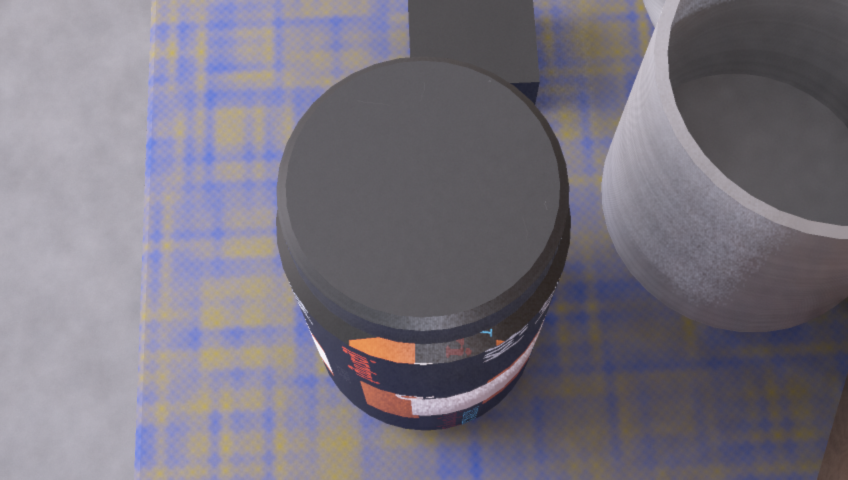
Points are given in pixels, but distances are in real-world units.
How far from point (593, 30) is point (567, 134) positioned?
0.036 meters

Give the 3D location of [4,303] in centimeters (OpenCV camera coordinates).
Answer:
(-44.9, 6.8, 121.4)

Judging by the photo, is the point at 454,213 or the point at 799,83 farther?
the point at 799,83

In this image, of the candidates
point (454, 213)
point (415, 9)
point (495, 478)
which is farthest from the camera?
point (415, 9)

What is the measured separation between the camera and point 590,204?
0.332 meters

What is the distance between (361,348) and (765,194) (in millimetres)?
155

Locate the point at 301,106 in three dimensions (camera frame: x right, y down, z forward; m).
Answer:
(-0.037, -0.040, 0.342)

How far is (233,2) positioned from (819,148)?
18.2cm

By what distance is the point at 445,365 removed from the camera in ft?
0.745

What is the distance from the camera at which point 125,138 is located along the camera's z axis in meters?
1.273

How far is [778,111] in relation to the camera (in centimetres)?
33.6

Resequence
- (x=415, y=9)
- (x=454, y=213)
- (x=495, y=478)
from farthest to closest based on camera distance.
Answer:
(x=415, y=9) → (x=495, y=478) → (x=454, y=213)

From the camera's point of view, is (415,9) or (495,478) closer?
(495,478)

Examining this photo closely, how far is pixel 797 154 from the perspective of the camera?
1.088ft

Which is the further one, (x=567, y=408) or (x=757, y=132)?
(x=757, y=132)

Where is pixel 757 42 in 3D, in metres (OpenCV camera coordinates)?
(0.094, -0.056, 0.321)

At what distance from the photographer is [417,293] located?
20.8 centimetres

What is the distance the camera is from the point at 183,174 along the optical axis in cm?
33.5

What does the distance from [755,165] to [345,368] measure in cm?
14.5

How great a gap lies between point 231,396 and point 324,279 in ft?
0.383

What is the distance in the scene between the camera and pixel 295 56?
0.347 metres

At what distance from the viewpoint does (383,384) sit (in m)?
0.251
